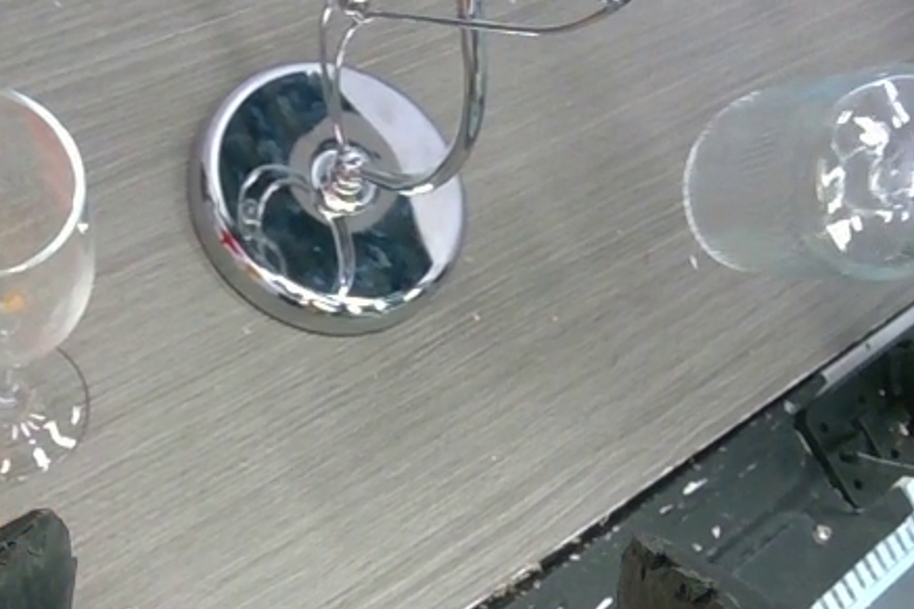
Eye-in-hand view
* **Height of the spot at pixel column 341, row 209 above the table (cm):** 2
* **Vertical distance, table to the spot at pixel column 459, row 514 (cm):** 0
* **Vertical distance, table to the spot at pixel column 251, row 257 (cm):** 2
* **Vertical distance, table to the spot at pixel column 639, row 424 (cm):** 0
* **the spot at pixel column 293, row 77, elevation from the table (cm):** 2
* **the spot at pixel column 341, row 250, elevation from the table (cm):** 2
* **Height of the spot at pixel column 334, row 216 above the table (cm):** 2
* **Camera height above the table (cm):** 42
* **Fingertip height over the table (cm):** 27
